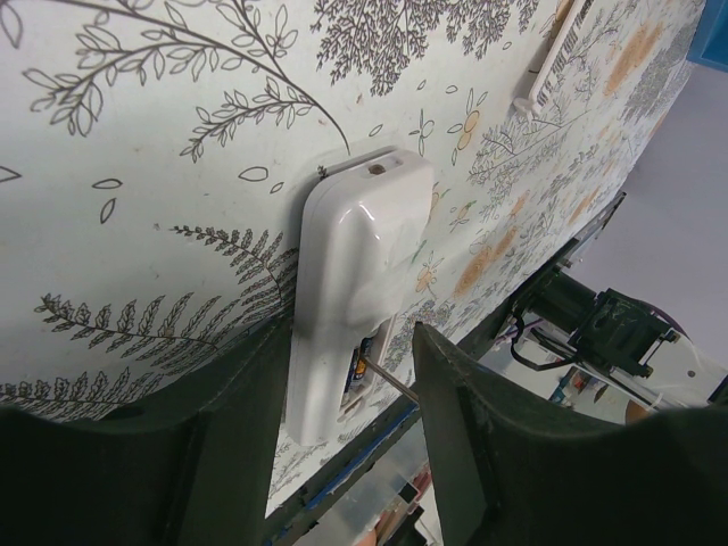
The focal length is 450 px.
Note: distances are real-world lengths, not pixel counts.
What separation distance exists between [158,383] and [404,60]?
11.2 cm

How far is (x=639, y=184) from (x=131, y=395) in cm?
78.6

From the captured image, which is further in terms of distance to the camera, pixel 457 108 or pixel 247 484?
pixel 457 108

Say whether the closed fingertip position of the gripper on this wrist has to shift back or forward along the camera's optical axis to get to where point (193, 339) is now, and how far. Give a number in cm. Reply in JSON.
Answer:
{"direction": "back", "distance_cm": 2.6}

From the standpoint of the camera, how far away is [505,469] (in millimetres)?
59

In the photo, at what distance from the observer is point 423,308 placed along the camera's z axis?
0.870ft

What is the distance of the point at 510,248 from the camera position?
0.346 meters

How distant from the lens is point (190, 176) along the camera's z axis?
0.303ft

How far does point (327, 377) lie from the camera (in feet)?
0.527

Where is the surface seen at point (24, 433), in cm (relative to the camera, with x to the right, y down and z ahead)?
(-2.7, 1.3, 3.6)

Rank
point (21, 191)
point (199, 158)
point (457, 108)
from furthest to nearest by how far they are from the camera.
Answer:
point (457, 108) > point (199, 158) > point (21, 191)

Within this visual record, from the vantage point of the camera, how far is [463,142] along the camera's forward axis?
17.9 centimetres

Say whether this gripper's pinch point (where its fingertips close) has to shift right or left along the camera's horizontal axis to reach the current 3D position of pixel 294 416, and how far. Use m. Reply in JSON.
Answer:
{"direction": "left", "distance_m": 0.023}

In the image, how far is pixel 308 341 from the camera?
14.7cm

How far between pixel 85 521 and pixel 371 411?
0.911 ft

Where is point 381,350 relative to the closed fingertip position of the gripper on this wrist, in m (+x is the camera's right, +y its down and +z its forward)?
(0.013, 0.013, 0.039)

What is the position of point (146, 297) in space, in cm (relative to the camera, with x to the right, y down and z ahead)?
(-4.8, 0.5, 10.2)

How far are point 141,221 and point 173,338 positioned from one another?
0.038 m

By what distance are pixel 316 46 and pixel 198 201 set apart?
43 mm

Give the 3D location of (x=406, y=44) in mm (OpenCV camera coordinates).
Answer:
(14, -63, 119)

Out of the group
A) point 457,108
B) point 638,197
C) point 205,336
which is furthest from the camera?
point 638,197

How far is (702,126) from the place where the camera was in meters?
0.609

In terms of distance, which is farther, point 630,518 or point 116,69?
point 116,69

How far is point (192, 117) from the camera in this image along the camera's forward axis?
3.35 inches

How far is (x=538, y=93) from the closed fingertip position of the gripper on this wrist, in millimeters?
129

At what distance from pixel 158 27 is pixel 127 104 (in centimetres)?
1.3

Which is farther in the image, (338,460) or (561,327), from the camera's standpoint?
(561,327)
